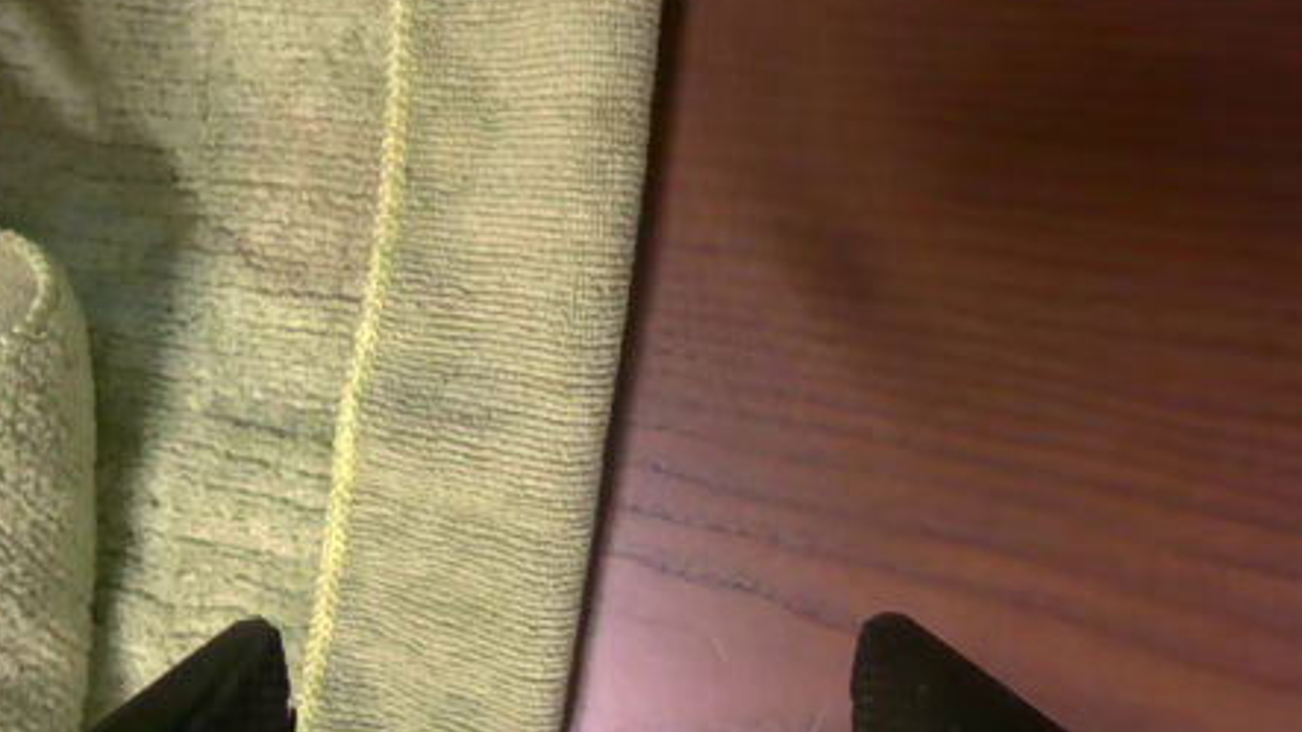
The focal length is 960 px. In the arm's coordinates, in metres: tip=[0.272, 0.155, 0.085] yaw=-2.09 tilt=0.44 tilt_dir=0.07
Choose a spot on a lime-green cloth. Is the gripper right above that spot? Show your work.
Lime-green cloth: at (204, 66)
Spot straight below the gripper: (683, 488)
Error right in the picture ~ -0.105 m
Error up in the picture ~ 0.086 m
Picture right, in the arm's axes = (cos(yaw), sin(yaw)) = (cos(-2.09), sin(-2.09)) = (-0.496, -0.868)
Picture up, in the arm's axes = (-sin(yaw), cos(yaw)) = (0.868, -0.496)
Move = error right * picture right + error up * picture up = -0.105 * (-0.496, -0.868) + 0.086 * (0.868, -0.496) = (0.127, 0.048) m
New position = tip + move = (0.272, 0.155) + (0.127, 0.048) = (0.399, 0.203) m
Distance to move = sqrt(0.127**2 + 0.048**2) = 0.136 m
Lined up (within 0.02 m)? 0.136 >= 0.02, so no
